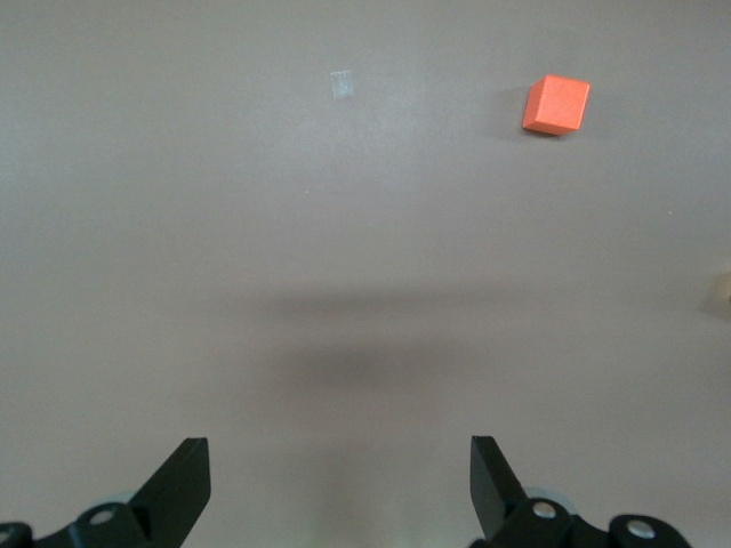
Input: From this vantage point, how far off is the orange cube? Use cm. If it isn't there, say n/a.
Output: 47.6 cm
Input: between point (384,470) and point (360,112) which is further from camera
Output: point (384,470)
Input: How far away does point (463,364) sit from the point where this was shot? Use cm.
Output: 58.2 cm
